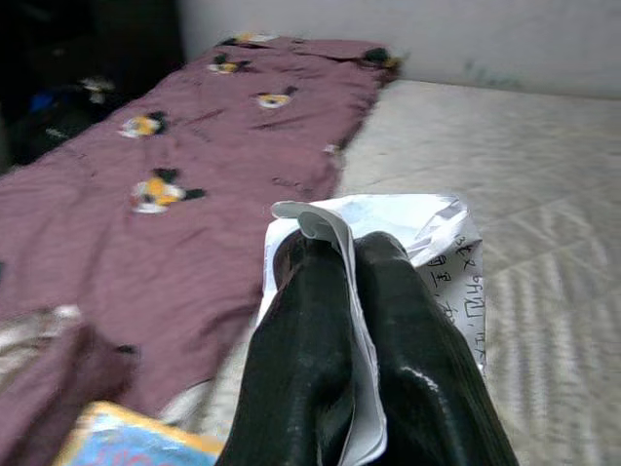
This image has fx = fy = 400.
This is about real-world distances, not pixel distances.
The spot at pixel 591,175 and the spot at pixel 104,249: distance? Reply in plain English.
The distance is about 35.7 inches.
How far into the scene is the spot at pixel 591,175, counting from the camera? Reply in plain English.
31.4 inches, roughly.
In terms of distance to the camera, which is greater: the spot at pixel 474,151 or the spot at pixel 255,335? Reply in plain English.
That's the spot at pixel 474,151.
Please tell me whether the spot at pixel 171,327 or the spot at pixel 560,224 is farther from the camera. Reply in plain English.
the spot at pixel 560,224
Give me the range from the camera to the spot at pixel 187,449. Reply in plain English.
The spot at pixel 187,449 sits about 15.2 inches away.
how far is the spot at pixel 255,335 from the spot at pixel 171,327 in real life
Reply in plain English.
roughly 18.2 inches
